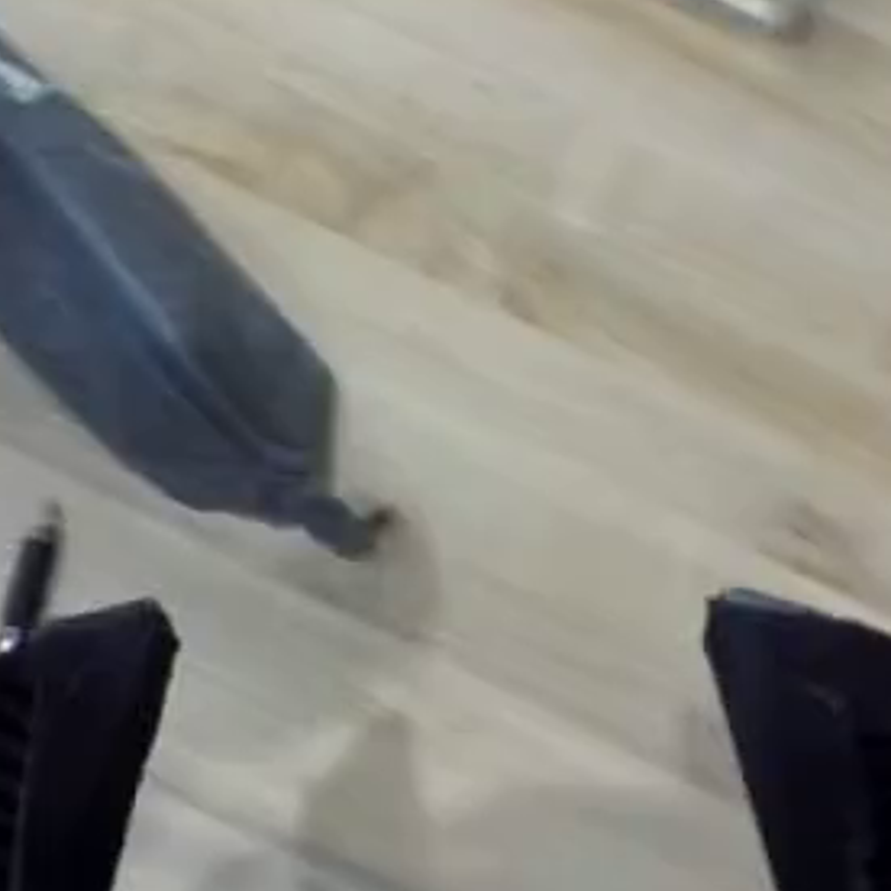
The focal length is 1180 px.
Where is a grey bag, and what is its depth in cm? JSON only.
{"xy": [101, 282], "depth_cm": 37.3}
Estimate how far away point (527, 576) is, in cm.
45.4
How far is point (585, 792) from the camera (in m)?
0.44
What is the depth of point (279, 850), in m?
0.43
